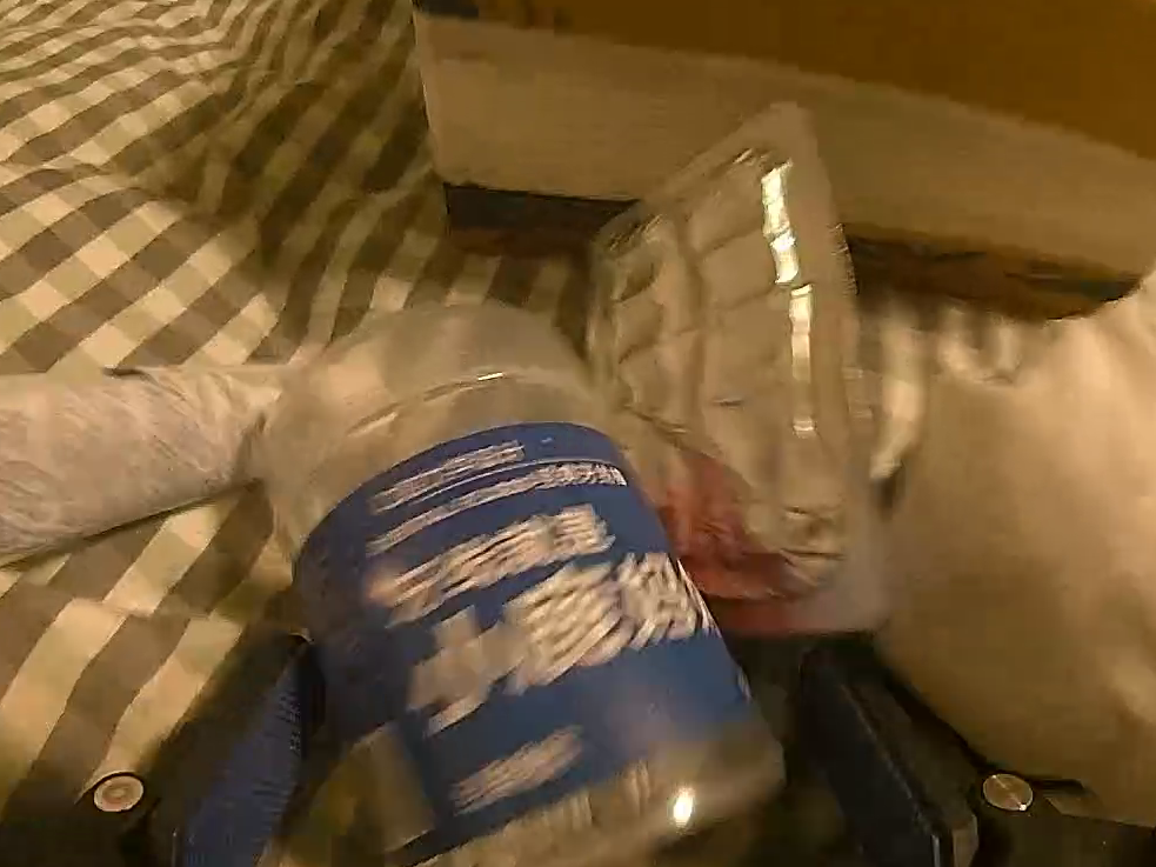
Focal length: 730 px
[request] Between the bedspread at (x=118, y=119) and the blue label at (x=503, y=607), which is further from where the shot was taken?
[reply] The bedspread.
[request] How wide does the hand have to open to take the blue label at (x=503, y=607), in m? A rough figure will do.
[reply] 0.05m.
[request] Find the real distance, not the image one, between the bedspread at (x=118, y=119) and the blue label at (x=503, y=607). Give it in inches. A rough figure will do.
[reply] 7in.
